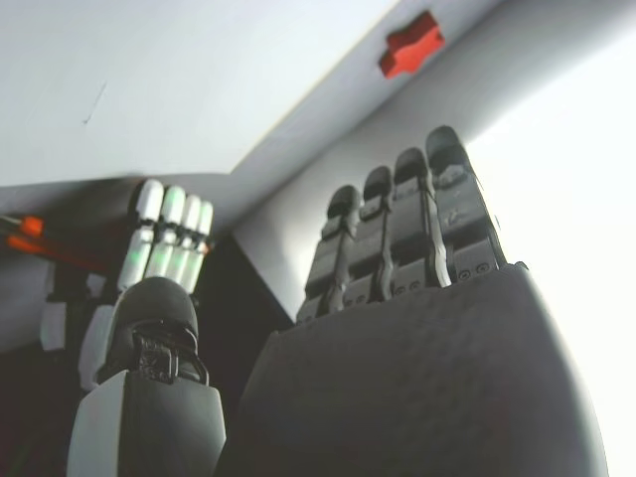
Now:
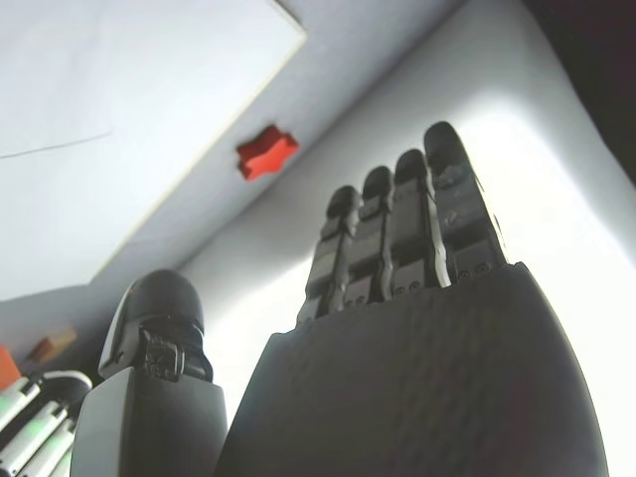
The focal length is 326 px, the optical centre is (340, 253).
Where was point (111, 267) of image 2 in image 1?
[246, 164]
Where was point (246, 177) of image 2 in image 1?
[386, 74]
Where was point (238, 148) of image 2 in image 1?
[388, 37]
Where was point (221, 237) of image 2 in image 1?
[332, 151]
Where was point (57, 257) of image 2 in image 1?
[217, 137]
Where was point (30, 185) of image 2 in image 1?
[231, 38]
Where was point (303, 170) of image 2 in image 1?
[432, 78]
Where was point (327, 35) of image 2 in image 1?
out of view
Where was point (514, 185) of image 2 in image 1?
out of view
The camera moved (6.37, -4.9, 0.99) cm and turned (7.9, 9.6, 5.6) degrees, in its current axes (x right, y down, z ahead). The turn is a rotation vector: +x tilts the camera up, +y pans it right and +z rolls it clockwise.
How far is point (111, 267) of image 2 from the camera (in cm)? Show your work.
Match in image 1: (246, 164)
Lens distortion: small
Corrected for the turn = (246, 164) rotated by (-7.9, -9.6, -5.6) degrees = (180, 219)
Shift in x = 180 - 111 = 69 px
Pixels from centre = 180 - 340 = -160 px
Depth = (focal length × move right - pixels from centre × move ahead) / shift = (326 × 6.37 - (-160) × 0.99) / 69 = (2076.62 - (-158.4)) / 69 = 2235.02 / 69 = 32.4 cm
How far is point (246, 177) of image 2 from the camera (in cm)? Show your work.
Match in image 1: (386, 74)
Lens distortion: small
Corrected for the turn = (386, 74) rotated by (-7.9, -9.6, -5.6) degrees = (316, 129)
Shift in x = 316 - 246 = 70 px
Pixels from centre = 316 - 340 = -24 px
Depth = (focal length × move right - pixels from centre × move ahead) / shift = (326 × 6.37 - (-24) × 0.99) / 70 = (2076.62 - (-23.76)) / 70 = 2100.38 / 70 = 30.0 cm
